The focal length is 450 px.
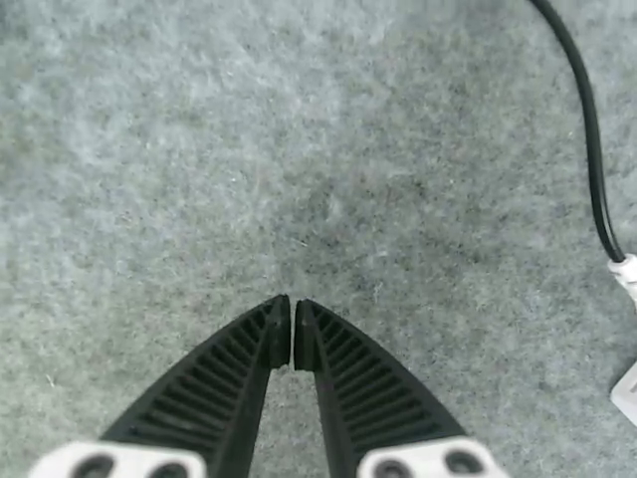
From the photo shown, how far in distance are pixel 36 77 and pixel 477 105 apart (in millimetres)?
136

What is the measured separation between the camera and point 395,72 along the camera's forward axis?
0.470 ft

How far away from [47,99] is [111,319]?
2.74 inches

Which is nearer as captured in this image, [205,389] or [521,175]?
[205,389]

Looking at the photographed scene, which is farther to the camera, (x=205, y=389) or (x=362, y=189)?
(x=362, y=189)

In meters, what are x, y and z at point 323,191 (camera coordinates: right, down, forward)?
(0.003, -0.014, 0.144)

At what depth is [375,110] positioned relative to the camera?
0.471 feet

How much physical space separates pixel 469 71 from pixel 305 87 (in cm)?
5.3

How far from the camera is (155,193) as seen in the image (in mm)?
140

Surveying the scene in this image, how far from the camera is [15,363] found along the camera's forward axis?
14.0 centimetres

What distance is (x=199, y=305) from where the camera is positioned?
14.3cm

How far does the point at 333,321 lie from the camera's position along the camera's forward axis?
0.118 m

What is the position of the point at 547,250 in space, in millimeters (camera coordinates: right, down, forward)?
(77, 5, 150)

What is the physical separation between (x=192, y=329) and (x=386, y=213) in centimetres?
7.2

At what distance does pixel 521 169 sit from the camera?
0.485 feet

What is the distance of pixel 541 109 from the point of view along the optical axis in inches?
5.80

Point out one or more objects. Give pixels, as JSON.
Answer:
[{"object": "black cable", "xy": [587, 130]}, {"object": "white connector", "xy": [627, 270]}]
